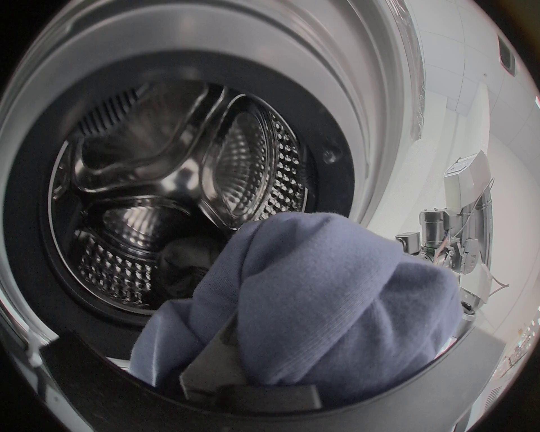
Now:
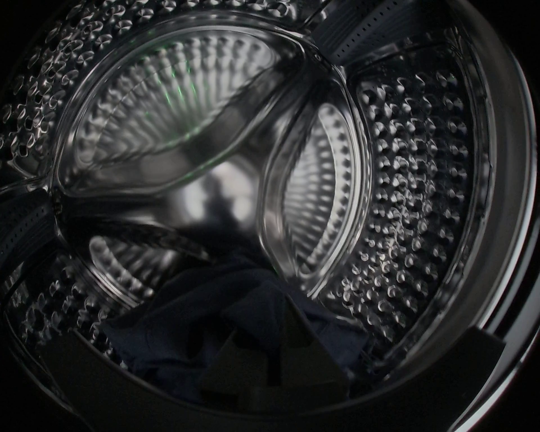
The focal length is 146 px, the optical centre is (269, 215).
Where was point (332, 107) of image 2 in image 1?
[245, 114]
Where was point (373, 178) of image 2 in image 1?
[275, 154]
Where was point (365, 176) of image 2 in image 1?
[271, 152]
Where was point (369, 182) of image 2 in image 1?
[273, 156]
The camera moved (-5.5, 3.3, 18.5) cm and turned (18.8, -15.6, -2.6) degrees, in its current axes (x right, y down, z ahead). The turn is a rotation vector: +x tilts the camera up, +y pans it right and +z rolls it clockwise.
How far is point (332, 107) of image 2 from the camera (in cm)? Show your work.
In image 1: (245, 114)
Lens distortion: too large to triangulate
Depth: about 18.5 cm
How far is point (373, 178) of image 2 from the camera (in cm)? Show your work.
In image 1: (275, 154)
Lens distortion: too large to triangulate
Depth: about 23.1 cm
